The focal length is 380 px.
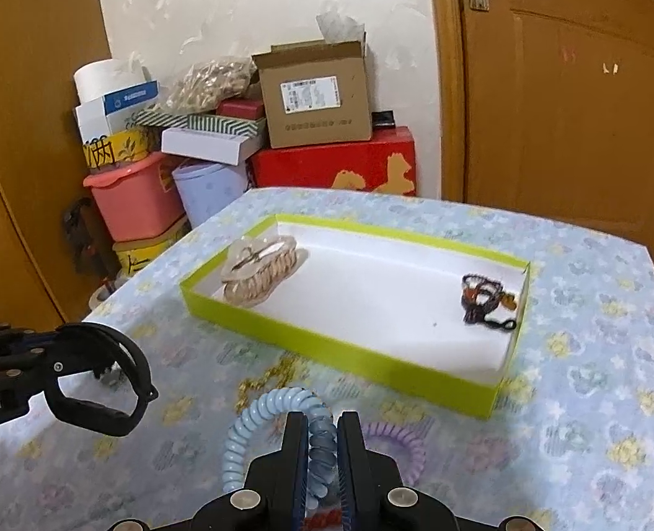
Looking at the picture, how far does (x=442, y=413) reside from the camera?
0.729 ft

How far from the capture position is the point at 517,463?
0.598 feet

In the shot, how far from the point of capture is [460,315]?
11.70 inches

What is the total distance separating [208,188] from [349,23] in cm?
50.2

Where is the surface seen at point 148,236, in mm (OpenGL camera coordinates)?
(-470, 89, -937)

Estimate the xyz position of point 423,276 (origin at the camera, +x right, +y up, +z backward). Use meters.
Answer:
(0.089, -0.009, -0.346)

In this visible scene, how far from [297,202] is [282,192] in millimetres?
52

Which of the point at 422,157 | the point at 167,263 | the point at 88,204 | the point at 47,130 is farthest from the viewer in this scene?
the point at 422,157

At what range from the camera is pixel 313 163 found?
2.965 feet

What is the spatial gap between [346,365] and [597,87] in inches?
42.15

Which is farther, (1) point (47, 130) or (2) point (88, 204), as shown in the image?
(2) point (88, 204)

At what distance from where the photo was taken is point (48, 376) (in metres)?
0.135

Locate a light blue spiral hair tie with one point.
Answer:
[260,415]

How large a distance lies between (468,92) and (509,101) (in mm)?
110

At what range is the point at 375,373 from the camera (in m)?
0.244

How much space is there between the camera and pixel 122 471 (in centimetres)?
20.3

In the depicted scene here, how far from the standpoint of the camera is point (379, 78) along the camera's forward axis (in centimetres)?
93.0

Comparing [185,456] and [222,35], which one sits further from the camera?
[222,35]
